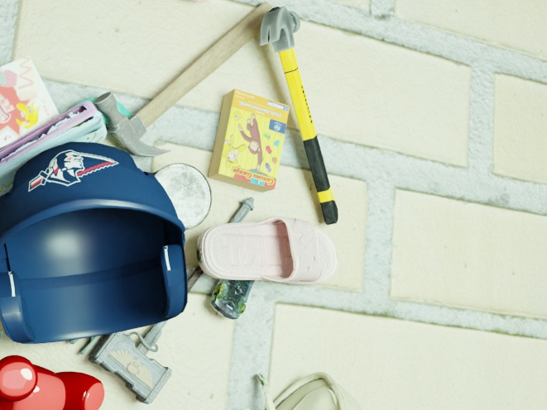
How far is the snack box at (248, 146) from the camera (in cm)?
109.1
